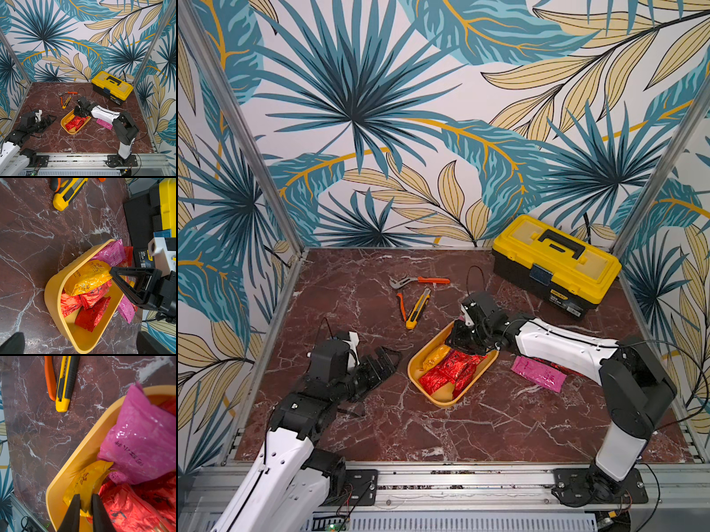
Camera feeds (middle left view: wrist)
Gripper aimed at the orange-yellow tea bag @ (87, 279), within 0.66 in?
no
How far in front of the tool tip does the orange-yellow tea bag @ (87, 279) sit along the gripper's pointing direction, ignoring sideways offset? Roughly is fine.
Still 13 cm.
